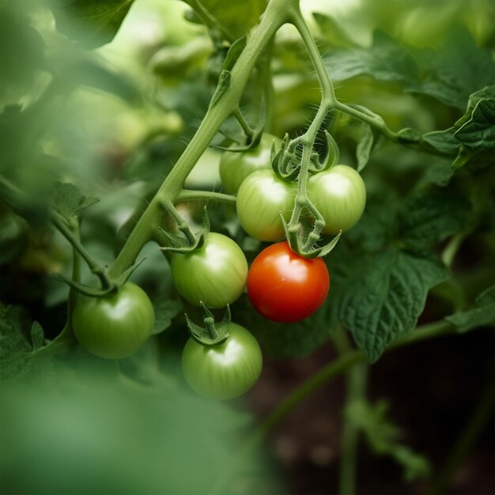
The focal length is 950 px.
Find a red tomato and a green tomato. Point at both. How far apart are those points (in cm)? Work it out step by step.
Red tomato: at (286, 284), depth ≈ 35.3 cm
Green tomato: at (114, 322), depth ≈ 35.2 cm
Difference across the image ≈ 6.5 cm
Depth difference = 35.3 - 35.2 = 0.1 cm
Total distance = √(difference across the image² + depth difference²) = √(6.5² + 0.1²) = 6.5 cm
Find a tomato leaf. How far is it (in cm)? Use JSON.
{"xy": [420, 66], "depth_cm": 46.0}
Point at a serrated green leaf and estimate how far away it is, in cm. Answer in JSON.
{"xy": [387, 297], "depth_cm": 42.8}
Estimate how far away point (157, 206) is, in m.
0.37
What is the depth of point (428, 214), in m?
0.45
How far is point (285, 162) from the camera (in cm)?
36.1
